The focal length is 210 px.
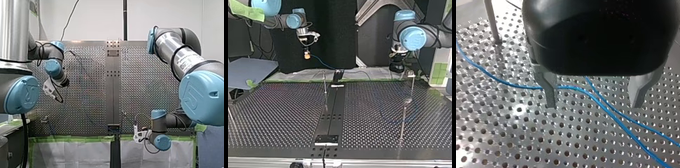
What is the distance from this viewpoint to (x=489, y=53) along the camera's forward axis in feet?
1.273

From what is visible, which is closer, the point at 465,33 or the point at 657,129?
the point at 657,129

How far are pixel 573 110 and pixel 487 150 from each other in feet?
0.472

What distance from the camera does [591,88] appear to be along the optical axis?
379 millimetres

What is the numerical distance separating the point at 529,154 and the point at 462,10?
30.7cm

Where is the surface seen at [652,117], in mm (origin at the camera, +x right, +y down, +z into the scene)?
(150, 59, 371)

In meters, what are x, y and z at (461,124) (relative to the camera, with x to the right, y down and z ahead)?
(-0.158, 0.060, 0.324)

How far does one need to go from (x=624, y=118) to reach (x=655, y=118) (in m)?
0.059

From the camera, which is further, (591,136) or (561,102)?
(561,102)

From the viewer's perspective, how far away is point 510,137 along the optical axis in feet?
1.058

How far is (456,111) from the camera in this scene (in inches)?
13.06

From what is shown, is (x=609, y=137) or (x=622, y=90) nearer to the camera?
(x=609, y=137)

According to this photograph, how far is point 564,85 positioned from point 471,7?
0.244 meters

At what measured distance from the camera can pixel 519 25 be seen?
0.427 metres

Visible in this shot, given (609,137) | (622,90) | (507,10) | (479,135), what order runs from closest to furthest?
(479,135) → (609,137) → (622,90) → (507,10)

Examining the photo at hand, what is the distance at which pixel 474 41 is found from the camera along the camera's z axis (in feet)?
1.299

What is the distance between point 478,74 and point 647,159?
1.013 ft

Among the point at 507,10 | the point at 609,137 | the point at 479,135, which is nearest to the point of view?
the point at 479,135

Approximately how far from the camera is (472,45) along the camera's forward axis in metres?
0.392

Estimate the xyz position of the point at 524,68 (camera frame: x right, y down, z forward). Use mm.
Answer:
(-77, -28, 382)

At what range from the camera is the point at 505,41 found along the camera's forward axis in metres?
0.404

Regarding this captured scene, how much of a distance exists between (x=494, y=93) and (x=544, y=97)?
0.266 feet

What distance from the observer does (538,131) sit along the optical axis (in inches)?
13.06
